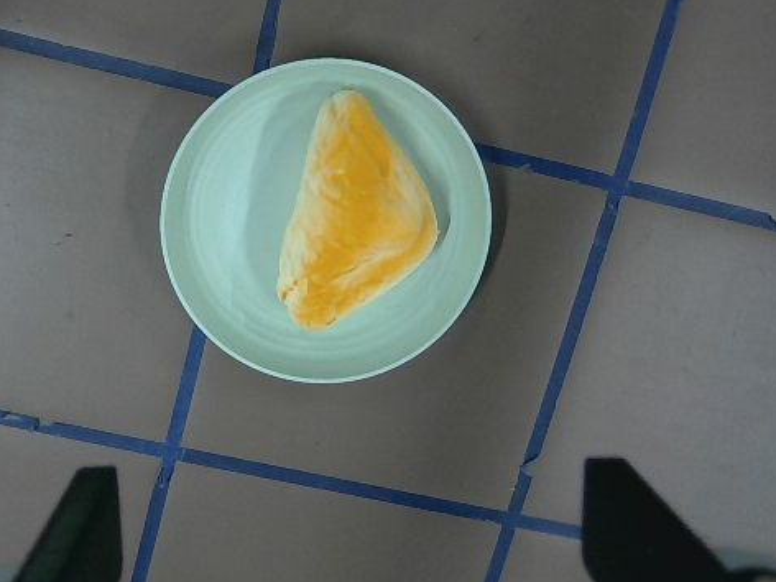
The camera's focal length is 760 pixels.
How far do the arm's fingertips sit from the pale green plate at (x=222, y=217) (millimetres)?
319 mm

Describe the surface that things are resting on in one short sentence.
It is a flat, greyish-brown surface.

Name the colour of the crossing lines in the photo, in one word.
Blue

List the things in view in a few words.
A plate, a triangular golden pastry, strips of tape, dark gripper fingers

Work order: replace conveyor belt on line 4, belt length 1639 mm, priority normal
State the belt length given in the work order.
1639 mm

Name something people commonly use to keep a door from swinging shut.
A doorstop

